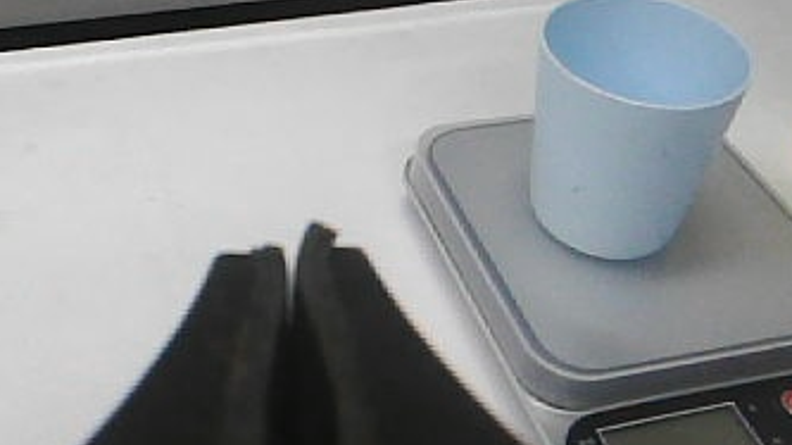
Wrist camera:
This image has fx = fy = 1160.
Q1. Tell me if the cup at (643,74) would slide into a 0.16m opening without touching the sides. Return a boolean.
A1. True

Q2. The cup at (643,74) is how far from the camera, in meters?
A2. Depth: 0.455m.

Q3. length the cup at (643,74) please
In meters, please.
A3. Approximately 0.100m.

